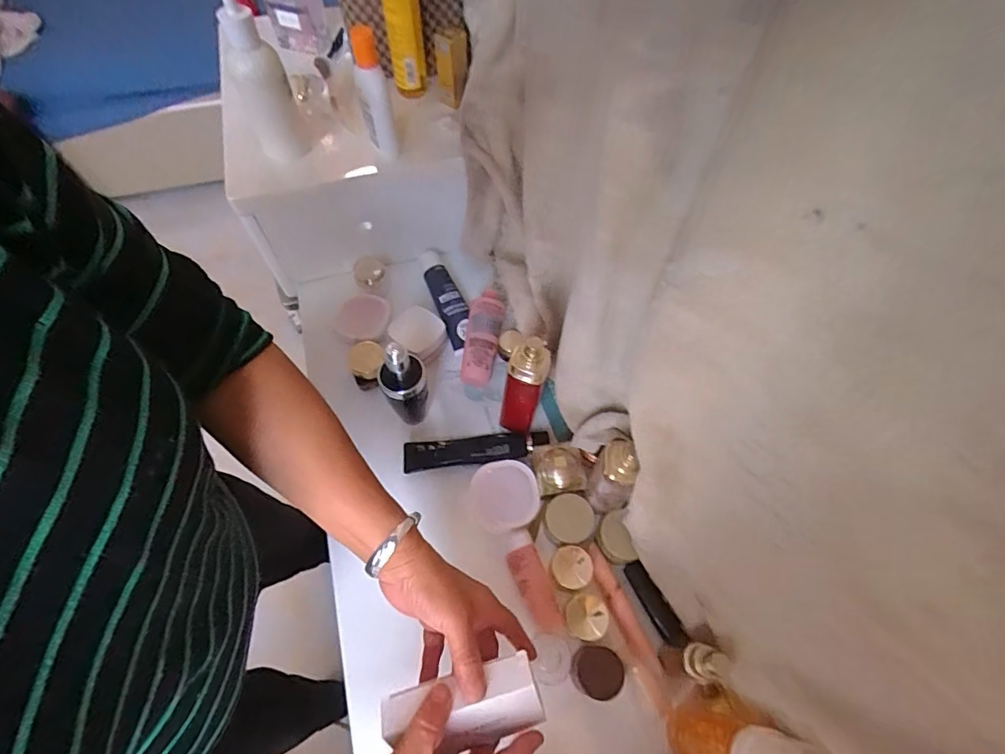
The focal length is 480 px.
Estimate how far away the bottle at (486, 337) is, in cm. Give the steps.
Endpoints: (492, 287), (473, 386)
Physical size ≈ 12.2 cm
Size in the image = √((492 − 473)² + (386 − 287)²) = 101 px
Depth = focal length × physical size ÷ size in the image = 480 × 12.2 ÷ 101 = 58.0 cm
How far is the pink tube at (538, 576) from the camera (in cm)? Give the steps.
Endpoints: (512, 531), (560, 636)
Physical size ≈ 11.3 cm
Size in the image = √((560 − 512)² + (636 − 531)²) = 115 px
Depth = focal length × physical size ÷ size in the image = 480 × 11.3 ÷ 115 = 47.2 cm
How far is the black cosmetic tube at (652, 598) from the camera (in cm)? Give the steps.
Endpoints: (630, 562), (681, 648)
Physical size ≈ 9.8 cm
Size in the image = √((681 − 630)² + (648 − 562)²) = 100 px
Depth = focal length × physical size ÷ size in the image = 480 × 9.8 ÷ 100 = 47.0 cm
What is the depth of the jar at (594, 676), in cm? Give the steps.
Endpoints: (598, 645), (599, 701)
Physical size ≈ 5.0 cm
Size in the image = √((599 − 598)² + (701 − 645)²) = 56 px
Depth = focal length × physical size ÷ size in the image = 480 × 5.0 ÷ 56 = 42.9 cm
